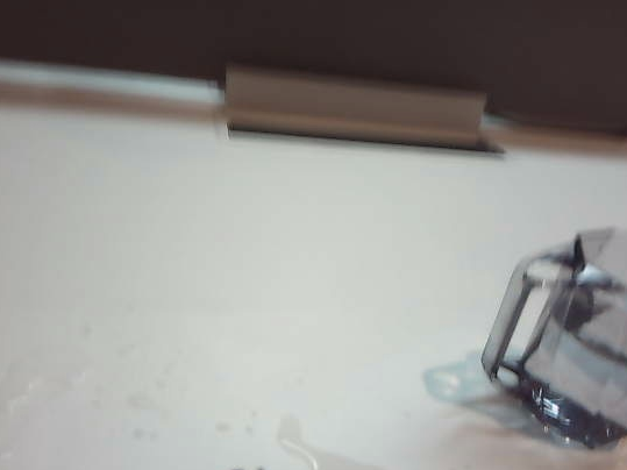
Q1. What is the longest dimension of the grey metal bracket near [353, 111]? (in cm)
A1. Roughly 37.5 cm

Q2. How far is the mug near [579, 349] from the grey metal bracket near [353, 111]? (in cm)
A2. Roughly 53.9 cm

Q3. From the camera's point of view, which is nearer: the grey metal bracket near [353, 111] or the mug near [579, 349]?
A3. The mug

